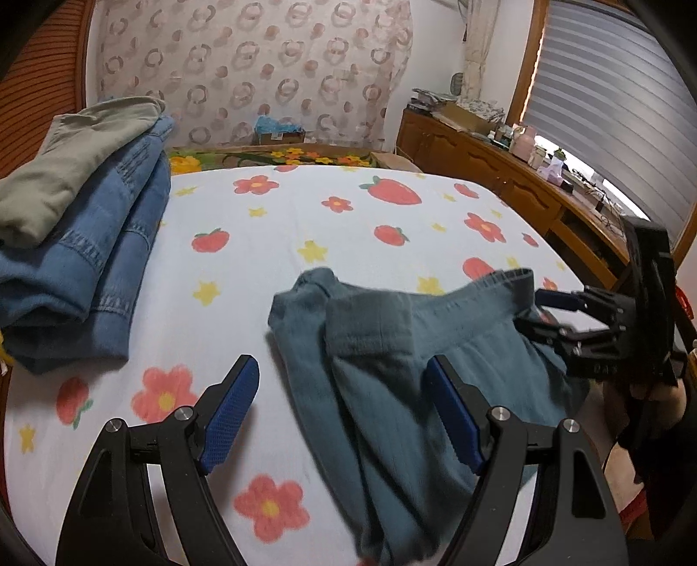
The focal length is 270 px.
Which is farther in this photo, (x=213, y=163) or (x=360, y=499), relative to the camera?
(x=213, y=163)

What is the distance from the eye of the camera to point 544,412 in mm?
128

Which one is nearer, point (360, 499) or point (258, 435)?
point (360, 499)

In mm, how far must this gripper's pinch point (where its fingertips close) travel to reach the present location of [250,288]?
94

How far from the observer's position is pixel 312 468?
4.42 inches

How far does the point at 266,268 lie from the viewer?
20.3 centimetres

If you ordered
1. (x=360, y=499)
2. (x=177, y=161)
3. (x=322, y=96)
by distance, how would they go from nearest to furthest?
(x=360, y=499) < (x=177, y=161) < (x=322, y=96)

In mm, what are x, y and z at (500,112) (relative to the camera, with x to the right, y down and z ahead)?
(1144, -1313, 1365)

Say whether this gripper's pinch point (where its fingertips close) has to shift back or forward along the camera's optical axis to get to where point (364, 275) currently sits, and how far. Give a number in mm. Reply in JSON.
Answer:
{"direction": "forward", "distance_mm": 87}

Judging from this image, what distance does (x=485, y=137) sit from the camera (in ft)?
4.527

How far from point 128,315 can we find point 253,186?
215mm

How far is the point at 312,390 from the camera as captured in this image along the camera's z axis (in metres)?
0.127

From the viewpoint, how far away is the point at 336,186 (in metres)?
0.321

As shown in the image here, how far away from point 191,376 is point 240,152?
4.062 ft

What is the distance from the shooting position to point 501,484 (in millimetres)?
43

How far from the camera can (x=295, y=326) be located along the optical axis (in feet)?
0.471

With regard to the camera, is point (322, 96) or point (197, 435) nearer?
point (197, 435)

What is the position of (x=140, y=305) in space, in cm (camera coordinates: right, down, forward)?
(-14.5, 0.8, 15.5)

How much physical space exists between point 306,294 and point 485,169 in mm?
1650

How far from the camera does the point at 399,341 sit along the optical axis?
0.114m

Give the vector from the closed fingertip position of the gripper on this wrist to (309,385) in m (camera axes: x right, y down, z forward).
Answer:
(-0.016, 0.011, -0.003)

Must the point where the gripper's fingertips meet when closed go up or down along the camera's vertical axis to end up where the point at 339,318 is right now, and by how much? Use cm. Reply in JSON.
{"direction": "up", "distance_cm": 2.3}

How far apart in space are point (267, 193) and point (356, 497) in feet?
0.960

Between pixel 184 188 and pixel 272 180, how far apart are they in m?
0.114

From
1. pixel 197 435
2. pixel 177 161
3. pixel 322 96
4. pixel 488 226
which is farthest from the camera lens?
pixel 322 96

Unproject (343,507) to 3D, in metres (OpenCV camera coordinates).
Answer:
(0.001, 0.103, 0.100)

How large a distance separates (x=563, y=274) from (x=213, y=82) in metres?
2.050
